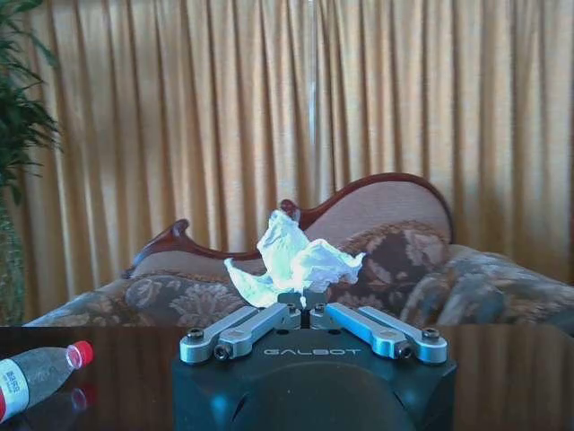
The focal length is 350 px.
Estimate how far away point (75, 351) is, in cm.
46.0
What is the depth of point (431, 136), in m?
2.23
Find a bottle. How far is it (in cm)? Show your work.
Position in the image: (31, 378)
Edges: (27, 351), (51, 395)
Span in the image = √((51 − 27)² + (395 − 351)²) = 50 px
True span ≈ 6.0 cm
Depth = focal length × true span ÷ span in the image = 350 × 6.0 ÷ 50 = 42.0 cm
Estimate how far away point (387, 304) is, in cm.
142.7
